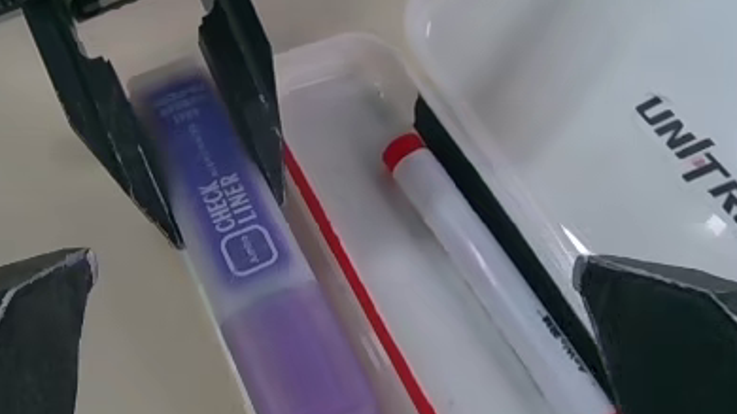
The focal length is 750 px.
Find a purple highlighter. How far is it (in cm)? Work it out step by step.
Position in the image: (250, 288)
Edge pixels: (201, 281), (296, 239)
Span in pixels = √((296 − 201)² + (281 − 239)²) = 104 px
True span ≈ 2.5 cm
Distance = focal length × true span ÷ span in pixels = 750 × 2.5 ÷ 104 = 18.0 cm
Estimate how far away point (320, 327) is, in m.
0.172
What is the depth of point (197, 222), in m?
0.185
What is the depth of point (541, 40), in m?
0.219
